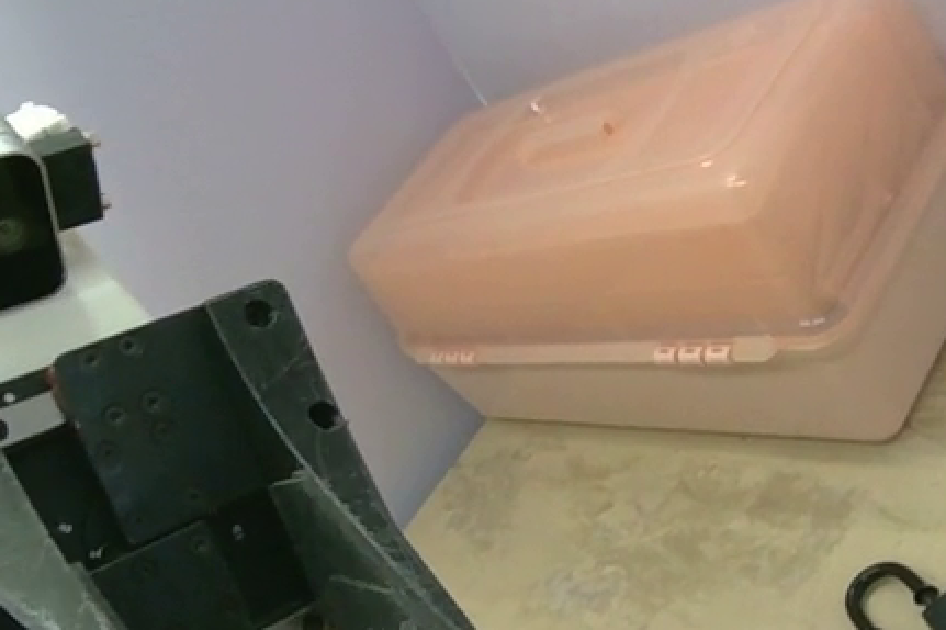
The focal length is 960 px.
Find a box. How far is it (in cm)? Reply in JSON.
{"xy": [674, 251], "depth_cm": 53.7}
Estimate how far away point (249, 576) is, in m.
0.23
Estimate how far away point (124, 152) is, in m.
0.73
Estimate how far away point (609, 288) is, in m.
0.60
